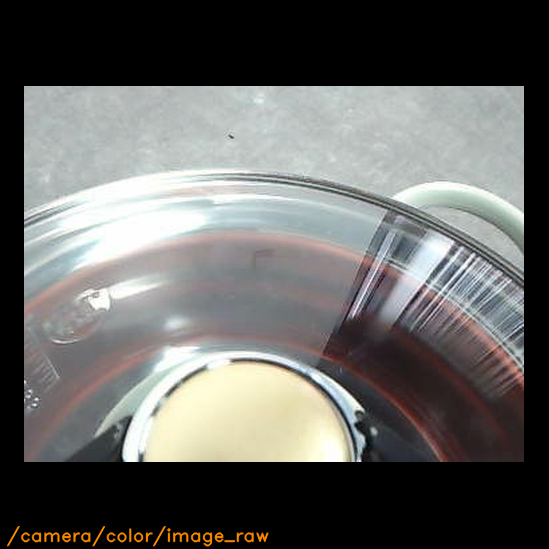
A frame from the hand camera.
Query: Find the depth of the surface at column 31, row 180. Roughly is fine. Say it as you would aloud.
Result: thirty-nine centimetres
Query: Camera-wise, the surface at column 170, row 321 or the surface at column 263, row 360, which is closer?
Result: the surface at column 263, row 360
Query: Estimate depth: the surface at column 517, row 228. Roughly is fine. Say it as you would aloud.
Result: twenty-four centimetres
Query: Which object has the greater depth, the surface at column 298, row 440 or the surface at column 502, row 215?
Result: the surface at column 502, row 215
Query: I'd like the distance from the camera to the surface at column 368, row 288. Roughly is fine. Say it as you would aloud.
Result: twenty-one centimetres
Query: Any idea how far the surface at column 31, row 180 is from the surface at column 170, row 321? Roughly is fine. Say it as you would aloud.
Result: twenty-two centimetres
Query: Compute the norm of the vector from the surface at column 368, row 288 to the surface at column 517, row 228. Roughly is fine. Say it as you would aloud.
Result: seven centimetres
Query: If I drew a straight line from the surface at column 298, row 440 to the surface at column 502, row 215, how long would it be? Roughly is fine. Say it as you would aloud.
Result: seventeen centimetres
